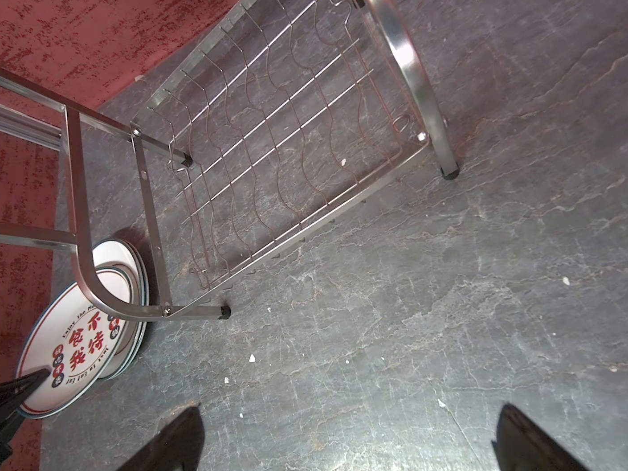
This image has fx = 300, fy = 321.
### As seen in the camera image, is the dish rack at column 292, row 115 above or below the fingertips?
In the camera image, the dish rack at column 292, row 115 is above the fingertips.

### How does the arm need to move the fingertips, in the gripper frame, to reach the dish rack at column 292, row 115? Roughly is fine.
Shift 3 inches to the left, 3 inches up and 14 inches forward.

